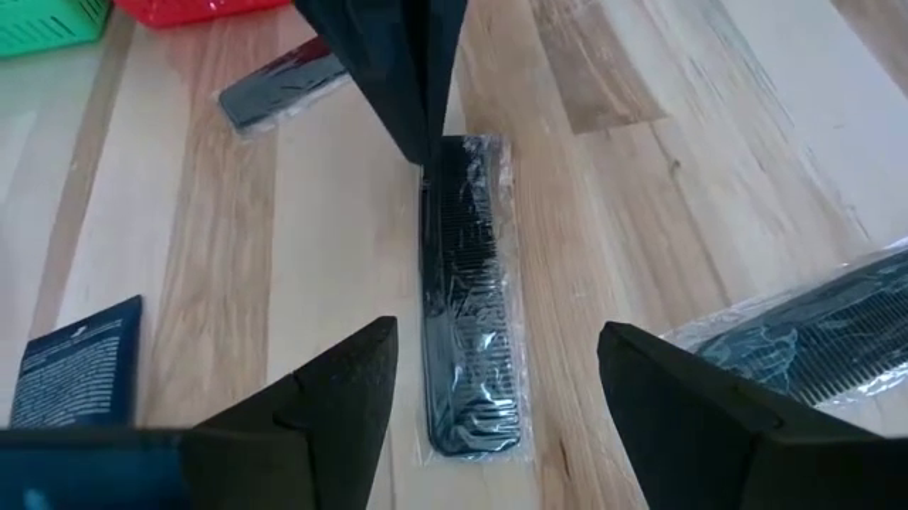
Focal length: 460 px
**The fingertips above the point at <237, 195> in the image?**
no

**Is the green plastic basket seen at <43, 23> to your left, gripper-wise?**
yes

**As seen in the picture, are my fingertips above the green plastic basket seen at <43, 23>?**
no

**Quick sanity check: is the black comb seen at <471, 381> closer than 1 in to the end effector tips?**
no

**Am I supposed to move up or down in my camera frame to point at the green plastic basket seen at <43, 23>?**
up

